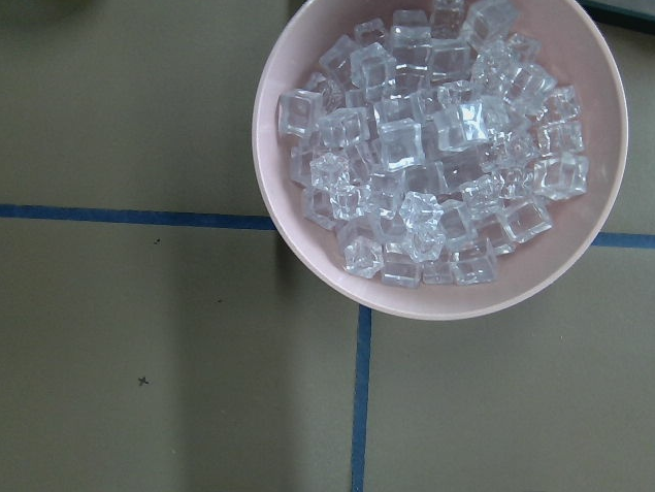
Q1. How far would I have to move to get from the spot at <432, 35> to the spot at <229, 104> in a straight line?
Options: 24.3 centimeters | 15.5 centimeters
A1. 15.5 centimeters

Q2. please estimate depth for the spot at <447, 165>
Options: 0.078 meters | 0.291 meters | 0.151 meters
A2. 0.291 meters

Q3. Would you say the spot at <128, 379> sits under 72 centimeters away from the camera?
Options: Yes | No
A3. Yes

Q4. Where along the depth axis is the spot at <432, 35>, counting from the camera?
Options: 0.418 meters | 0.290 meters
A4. 0.290 meters

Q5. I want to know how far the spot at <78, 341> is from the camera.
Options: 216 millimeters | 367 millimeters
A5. 367 millimeters

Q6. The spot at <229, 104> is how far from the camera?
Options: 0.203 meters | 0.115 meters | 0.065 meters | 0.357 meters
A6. 0.357 meters

